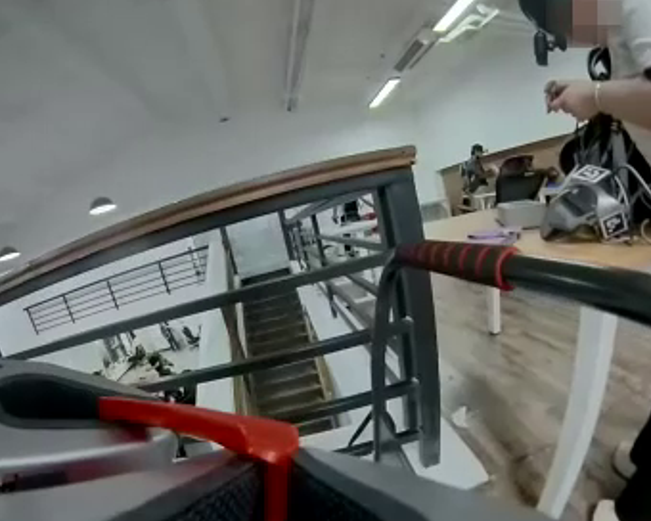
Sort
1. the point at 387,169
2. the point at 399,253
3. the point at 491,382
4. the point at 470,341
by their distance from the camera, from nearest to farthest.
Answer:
the point at 399,253, the point at 387,169, the point at 491,382, the point at 470,341

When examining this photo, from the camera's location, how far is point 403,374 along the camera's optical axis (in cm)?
90.4

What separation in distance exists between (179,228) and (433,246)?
1.677 ft

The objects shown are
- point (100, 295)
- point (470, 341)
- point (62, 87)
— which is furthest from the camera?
point (100, 295)

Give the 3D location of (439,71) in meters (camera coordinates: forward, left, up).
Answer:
(4.972, -2.162, 3.490)

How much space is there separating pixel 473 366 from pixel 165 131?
6214 mm

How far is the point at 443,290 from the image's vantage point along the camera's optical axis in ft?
9.234

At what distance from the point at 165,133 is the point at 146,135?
15.25 inches

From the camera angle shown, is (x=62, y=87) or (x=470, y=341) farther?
(x=62, y=87)

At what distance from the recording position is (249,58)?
3.959 metres

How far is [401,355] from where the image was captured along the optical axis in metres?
0.883

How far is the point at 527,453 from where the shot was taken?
82.5 centimetres

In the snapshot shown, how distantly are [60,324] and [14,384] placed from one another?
32.070ft

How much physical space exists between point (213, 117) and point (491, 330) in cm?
584.8

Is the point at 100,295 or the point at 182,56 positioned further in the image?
the point at 100,295

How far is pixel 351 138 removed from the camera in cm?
614.7

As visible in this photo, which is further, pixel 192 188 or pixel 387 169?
pixel 192 188

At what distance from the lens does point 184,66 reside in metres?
3.593

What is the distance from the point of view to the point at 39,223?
462.1 centimetres

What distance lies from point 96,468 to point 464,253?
1.028 feet

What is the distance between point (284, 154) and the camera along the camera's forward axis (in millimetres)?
5941

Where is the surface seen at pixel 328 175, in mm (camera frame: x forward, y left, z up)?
(625, -8, 183)

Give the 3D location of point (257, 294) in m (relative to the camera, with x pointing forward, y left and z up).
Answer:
(0.644, 0.154, -0.075)
